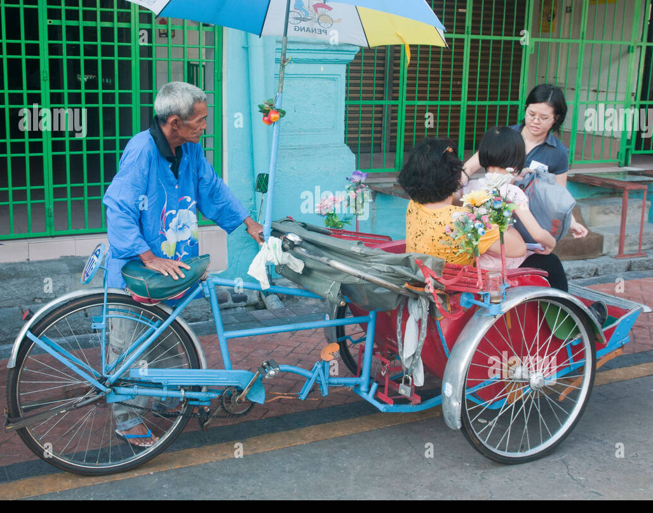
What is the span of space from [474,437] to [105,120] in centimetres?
744

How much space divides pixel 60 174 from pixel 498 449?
8.25 meters

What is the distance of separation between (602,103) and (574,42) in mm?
867

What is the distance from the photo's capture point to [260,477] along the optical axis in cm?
379

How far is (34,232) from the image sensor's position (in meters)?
6.45

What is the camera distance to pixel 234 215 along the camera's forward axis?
4294mm

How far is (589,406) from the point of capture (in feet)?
15.5

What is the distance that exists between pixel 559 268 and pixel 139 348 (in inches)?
98.9

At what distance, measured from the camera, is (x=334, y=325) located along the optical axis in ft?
13.0

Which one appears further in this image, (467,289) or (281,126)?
(281,126)

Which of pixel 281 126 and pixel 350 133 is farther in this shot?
pixel 350 133

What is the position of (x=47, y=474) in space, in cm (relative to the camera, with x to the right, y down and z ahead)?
(-138, 108, 378)

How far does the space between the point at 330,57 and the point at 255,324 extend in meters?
2.48

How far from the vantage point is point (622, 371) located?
5.30 meters

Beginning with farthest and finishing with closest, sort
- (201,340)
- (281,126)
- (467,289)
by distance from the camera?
1. (281,126)
2. (201,340)
3. (467,289)

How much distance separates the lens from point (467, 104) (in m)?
8.20

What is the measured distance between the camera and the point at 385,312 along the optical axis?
4047 millimetres

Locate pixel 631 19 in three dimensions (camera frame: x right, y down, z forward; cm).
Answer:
(366, -284, 891)

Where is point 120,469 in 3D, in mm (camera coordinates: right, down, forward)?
(-1008, 1042, 3730)

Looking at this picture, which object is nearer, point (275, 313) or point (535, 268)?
point (535, 268)

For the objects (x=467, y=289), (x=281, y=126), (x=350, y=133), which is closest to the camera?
(x=467, y=289)

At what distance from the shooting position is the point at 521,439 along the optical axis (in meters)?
4.14

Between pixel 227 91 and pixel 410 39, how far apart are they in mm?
2730
